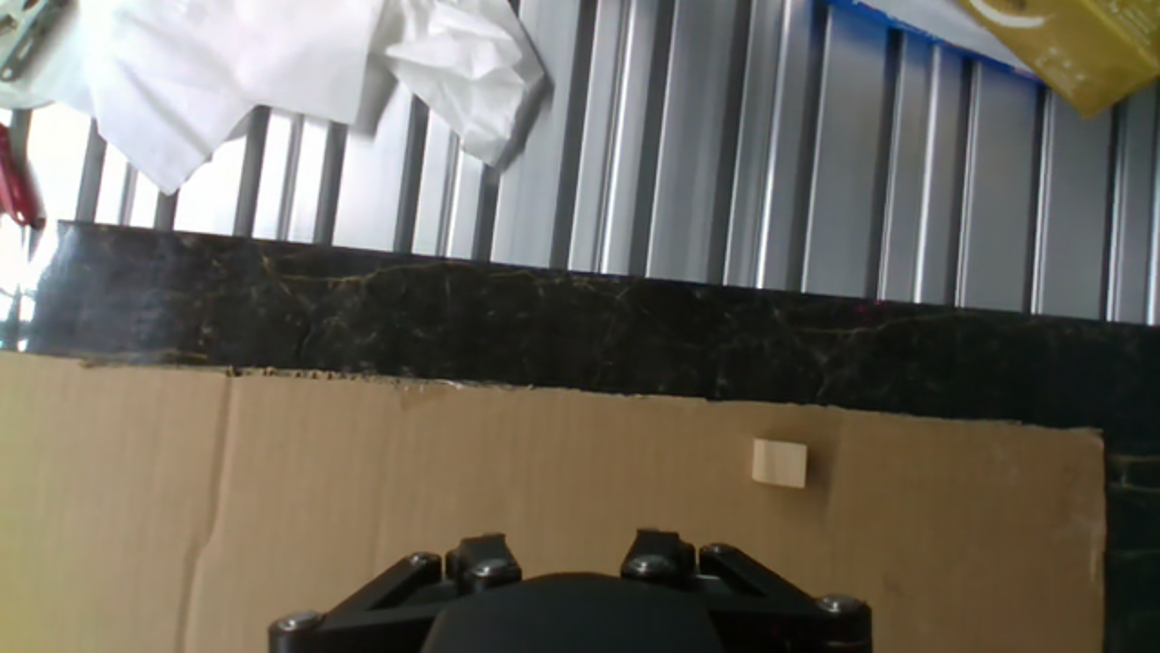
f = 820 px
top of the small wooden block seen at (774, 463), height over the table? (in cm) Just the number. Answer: 2.6
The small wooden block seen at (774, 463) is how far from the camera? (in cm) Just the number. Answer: 38.1
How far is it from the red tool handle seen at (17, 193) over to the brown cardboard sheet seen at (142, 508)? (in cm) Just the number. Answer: 16.7
